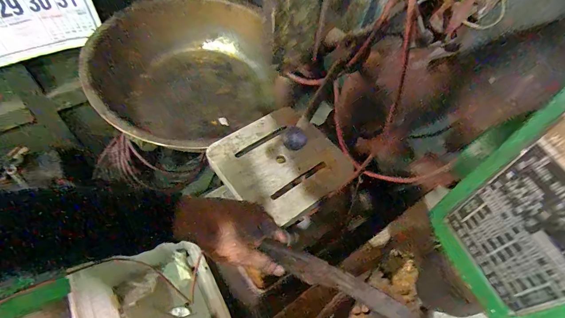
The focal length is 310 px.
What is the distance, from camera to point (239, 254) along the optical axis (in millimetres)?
364

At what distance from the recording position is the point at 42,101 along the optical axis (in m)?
1.113

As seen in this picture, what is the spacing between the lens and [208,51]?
1213mm

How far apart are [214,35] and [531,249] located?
1.213 m

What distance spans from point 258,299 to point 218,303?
1.549 ft

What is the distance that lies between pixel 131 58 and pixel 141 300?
0.954 m

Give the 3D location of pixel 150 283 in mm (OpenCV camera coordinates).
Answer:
(-556, 524, 1295)

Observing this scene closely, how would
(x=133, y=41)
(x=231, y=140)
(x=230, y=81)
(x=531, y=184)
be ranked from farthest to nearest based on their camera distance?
(x=230, y=81), (x=133, y=41), (x=231, y=140), (x=531, y=184)

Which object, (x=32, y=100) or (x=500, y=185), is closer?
(x=500, y=185)

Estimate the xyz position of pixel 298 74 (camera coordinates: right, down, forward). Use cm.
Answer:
(2.6, -13.8, 50.3)

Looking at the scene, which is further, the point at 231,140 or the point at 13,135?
the point at 13,135

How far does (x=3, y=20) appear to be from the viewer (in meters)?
0.888

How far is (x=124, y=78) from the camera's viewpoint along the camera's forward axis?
113.9 centimetres

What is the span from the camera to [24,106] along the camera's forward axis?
1077 mm

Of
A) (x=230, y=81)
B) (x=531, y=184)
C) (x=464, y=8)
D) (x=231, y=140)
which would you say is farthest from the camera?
(x=230, y=81)

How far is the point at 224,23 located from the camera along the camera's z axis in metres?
1.242

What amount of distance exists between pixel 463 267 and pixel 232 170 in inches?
22.60

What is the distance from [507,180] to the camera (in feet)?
0.490

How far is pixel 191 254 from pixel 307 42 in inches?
47.57

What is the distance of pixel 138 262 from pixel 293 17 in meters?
1.256

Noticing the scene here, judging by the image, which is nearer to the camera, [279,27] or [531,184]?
[531,184]

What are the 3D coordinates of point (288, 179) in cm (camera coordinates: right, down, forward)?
(1.3, 4.7, 70.6)

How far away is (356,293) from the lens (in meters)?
0.353
